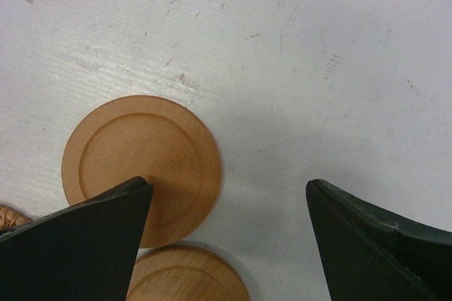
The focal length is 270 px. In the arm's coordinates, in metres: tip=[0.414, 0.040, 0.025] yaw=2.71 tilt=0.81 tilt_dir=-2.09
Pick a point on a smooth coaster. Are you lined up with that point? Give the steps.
Smooth coaster: pixel (140, 163)
Spot straight below the gripper: (224, 177)
Gap right in the picture ~ -0.049 m
Gap up in the picture ~ 0.009 m
Picture right, in the arm's axes = (cos(yaw), sin(yaw)) = (cos(2.71), sin(2.71)) = (-0.908, 0.418)
Picture up, in the arm's axes = (-sin(yaw), cos(yaw)) = (-0.418, -0.908)
Move = gap right * picture right + gap up * picture up = -0.049 * (-0.908, 0.418) + 0.009 * (-0.418, -0.908) = (0.041, -0.029) m
New position = tip + move = (0.414, 0.040) + (0.041, -0.029) = (0.455, 0.011) m
Length of the move = sqrt(0.041**2 + (-0.029)**2) = 0.050 m
Lined up (within 0.02 m)? 0.050 >= 0.02, so no
